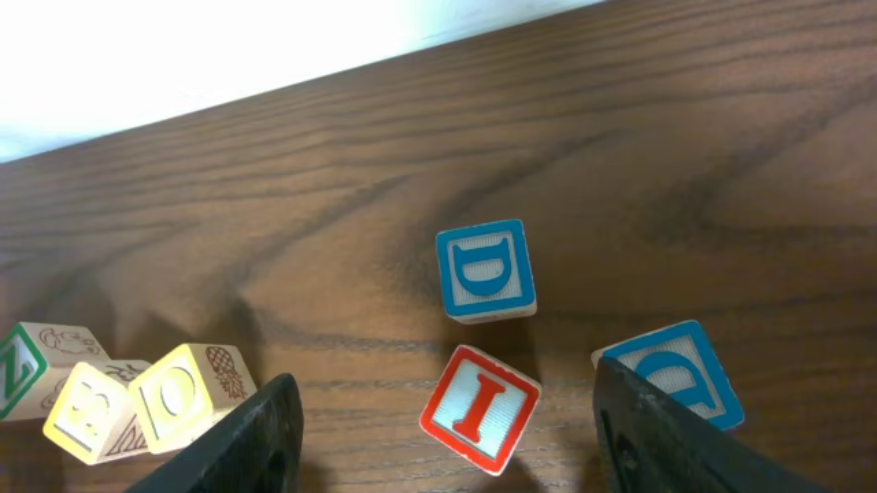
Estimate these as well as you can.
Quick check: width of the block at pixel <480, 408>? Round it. About 3 cm.
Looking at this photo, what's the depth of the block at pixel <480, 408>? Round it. About 14 cm.
